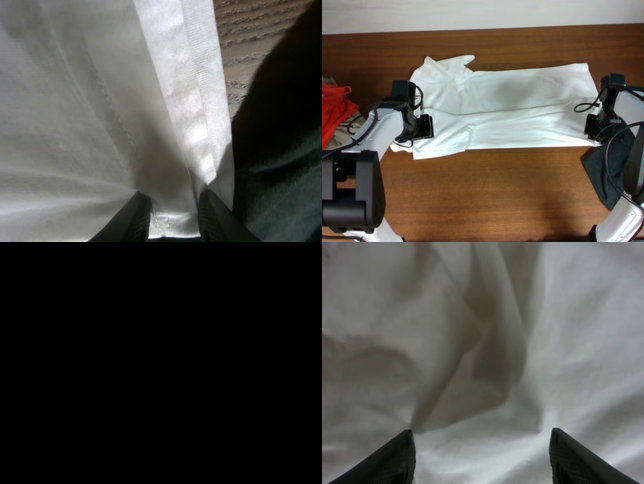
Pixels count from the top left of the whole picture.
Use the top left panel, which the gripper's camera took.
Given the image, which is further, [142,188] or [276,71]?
[142,188]

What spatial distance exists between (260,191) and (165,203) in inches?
1.70

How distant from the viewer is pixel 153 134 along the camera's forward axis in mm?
87

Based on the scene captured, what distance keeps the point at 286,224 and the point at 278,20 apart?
3.99 inches

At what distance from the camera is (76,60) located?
2.88 inches

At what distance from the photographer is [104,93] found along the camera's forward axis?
8.0 centimetres

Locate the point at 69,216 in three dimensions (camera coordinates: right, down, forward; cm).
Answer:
(-4.3, 4.6, 10.7)

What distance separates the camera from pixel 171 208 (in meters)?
0.101

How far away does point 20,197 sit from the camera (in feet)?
0.321

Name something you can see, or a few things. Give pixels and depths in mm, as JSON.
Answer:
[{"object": "white hem", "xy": [183, 101], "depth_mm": 80}, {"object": "pinched hem", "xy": [177, 224], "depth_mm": 106}]

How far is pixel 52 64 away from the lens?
0.073 meters

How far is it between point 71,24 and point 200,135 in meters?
0.058

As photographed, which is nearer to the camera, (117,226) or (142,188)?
(117,226)

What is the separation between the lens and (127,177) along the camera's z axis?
0.094 meters

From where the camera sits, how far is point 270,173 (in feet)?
0.305

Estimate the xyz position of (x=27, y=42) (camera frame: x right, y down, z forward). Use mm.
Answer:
(-41, -24, 68)

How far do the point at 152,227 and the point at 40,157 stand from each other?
0.201ft
